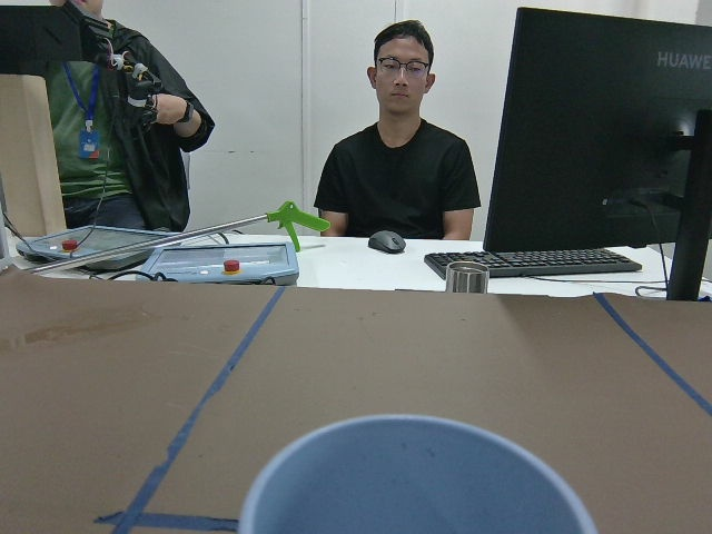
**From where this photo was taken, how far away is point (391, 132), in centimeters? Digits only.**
154.0

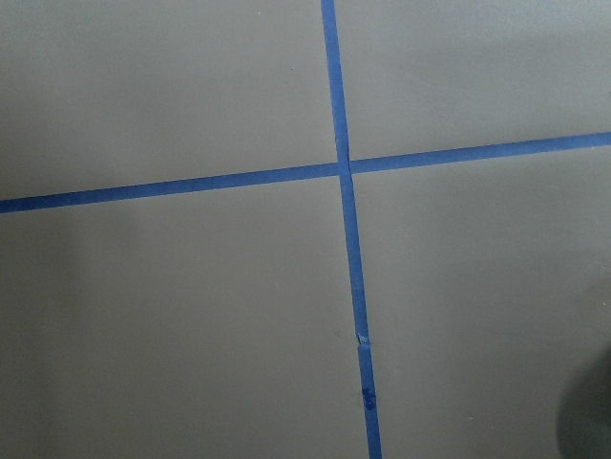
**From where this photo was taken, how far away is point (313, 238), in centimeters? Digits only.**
33.8

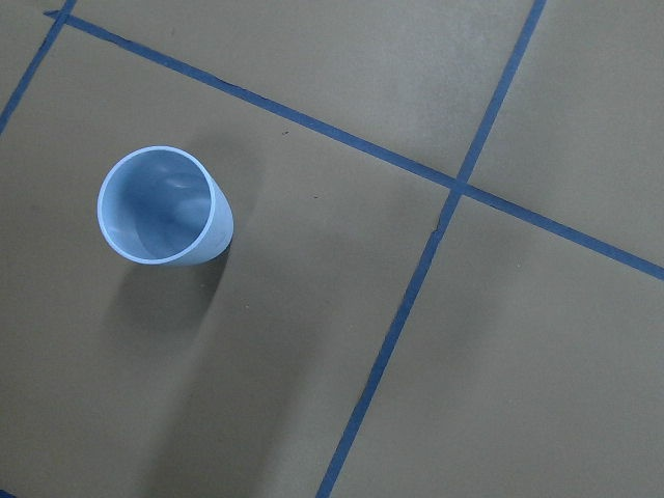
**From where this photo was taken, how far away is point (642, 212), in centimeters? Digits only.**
41.0

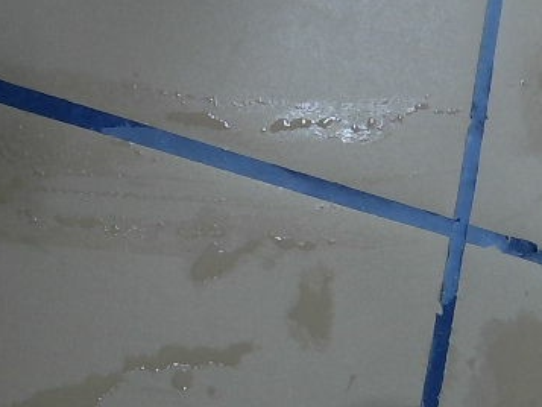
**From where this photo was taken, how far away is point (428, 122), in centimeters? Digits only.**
38.4

